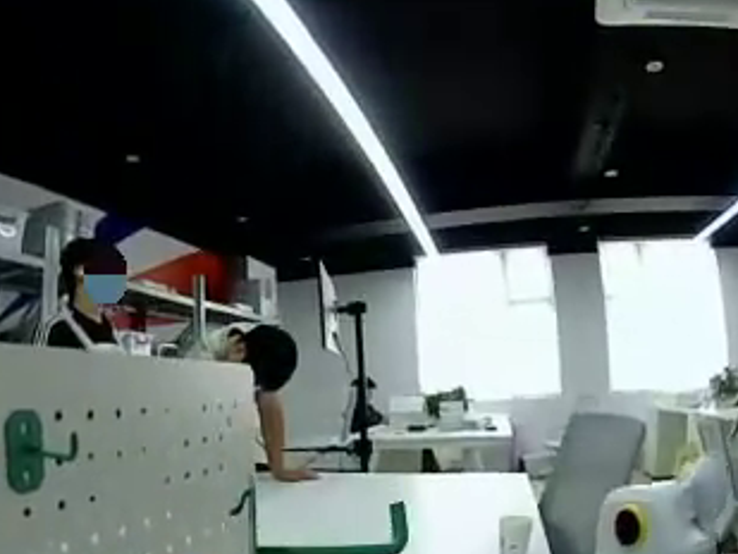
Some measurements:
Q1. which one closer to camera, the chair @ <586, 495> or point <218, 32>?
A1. The chair @ <586, 495>

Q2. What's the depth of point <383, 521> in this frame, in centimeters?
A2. Approximately 118.4 cm

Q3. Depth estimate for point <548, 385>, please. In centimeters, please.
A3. Approximately 537.1 cm

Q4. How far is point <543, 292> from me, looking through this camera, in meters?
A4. Approximately 5.675 m

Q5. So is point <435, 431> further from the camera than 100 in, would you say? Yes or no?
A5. Yes

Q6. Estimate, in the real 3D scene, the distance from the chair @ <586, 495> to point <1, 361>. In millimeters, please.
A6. Approximately 1185 mm

